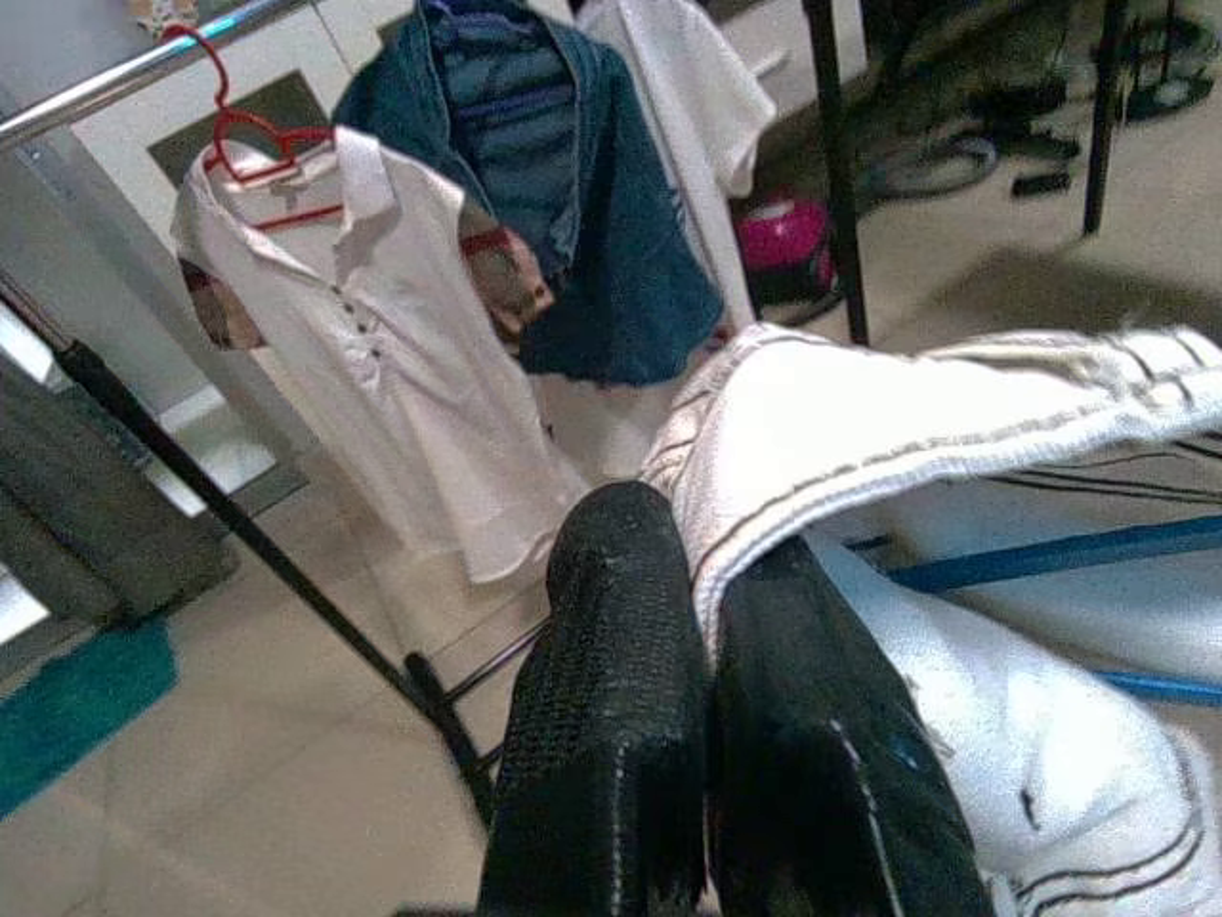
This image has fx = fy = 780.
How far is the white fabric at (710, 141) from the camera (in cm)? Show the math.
Real size ≈ 12.2 cm
Endpoints: (666, 164), (774, 109)
Size in the image = √((774 - 666)² + (164 - 109)²) = 121 px
Depth = focal length · real size / size in the image = 780 · 12.2 / 121 = 78.6 cm
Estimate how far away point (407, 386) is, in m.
0.817
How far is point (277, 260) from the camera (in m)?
0.726
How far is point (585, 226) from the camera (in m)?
0.809
